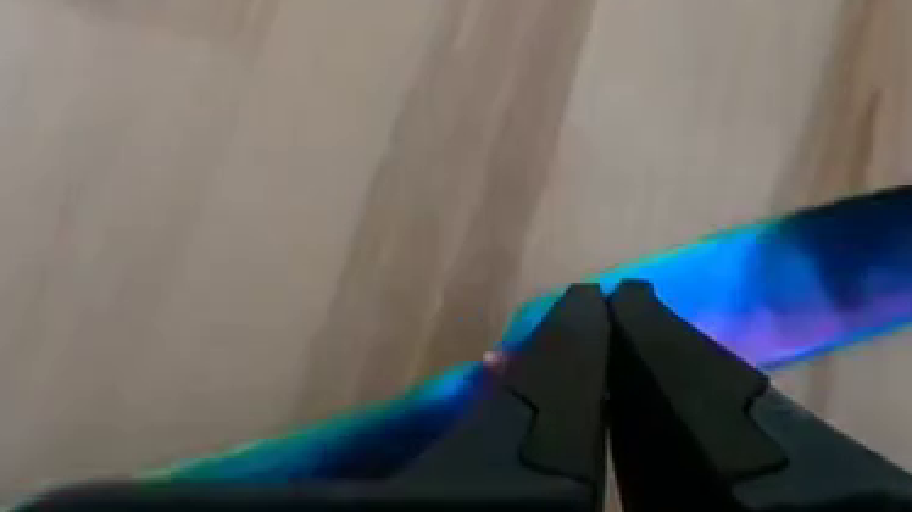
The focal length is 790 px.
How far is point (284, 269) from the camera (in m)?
0.110
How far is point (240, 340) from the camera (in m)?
0.107
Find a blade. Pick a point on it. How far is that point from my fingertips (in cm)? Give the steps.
Where the fingertips would meet: pixel (601, 314), depth ≈ 10.9 cm
Blade: pixel (810, 281), depth ≈ 11.2 cm
Forward = object depth - fingertip depth = 11.2 - 10.9 = 0.3 cm
Right of the fingertips ≈ 3.0 cm
Down from the fingertips ≈ -0.4 cm
Total distance = sqrt(forward^2 + right^2 + down^2) = sqrt(0.3^2 + 3.0^2 + (-0.4)^2) = 3.0 cm
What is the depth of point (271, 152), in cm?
11.4
